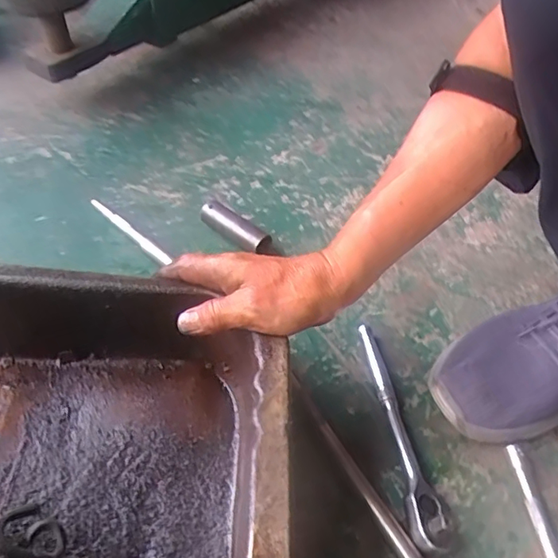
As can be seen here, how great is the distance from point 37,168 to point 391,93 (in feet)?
1.708

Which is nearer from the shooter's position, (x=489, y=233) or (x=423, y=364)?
(x=423, y=364)

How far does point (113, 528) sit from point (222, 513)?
76 millimetres

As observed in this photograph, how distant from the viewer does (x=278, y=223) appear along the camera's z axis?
1.968 feet

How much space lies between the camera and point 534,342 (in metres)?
0.444

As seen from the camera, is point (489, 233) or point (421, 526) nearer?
point (421, 526)

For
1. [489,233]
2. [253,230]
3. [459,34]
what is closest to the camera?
[253,230]

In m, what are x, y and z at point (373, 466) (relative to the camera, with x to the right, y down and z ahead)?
(0.073, 0.146, 0.415)

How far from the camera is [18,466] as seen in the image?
1.282ft

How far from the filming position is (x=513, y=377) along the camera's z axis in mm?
431

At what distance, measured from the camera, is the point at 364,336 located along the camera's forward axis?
49.2 centimetres

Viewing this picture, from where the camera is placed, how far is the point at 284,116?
29.34 inches

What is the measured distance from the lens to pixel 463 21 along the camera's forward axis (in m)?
1.018

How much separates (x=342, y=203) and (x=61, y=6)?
15.31 inches

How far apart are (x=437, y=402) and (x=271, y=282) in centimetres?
18.6

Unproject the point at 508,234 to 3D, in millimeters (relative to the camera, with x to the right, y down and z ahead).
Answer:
(263, -51, 621)

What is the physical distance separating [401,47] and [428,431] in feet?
2.316

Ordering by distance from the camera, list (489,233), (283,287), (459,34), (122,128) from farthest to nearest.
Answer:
(459,34), (122,128), (489,233), (283,287)

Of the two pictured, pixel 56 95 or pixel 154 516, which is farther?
pixel 56 95

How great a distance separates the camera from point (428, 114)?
1.288ft

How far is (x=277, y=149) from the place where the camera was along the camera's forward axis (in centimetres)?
69.6

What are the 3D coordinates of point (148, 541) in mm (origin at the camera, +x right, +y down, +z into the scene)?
(-89, 179, 361)

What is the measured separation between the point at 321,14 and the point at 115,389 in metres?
0.858
